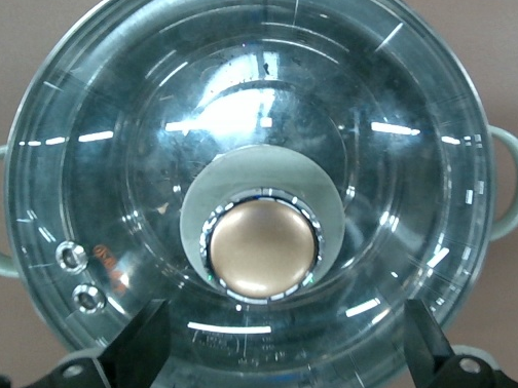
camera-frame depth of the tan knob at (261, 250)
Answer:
Roughly 14.4 cm.
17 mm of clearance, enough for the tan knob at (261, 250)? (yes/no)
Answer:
No.
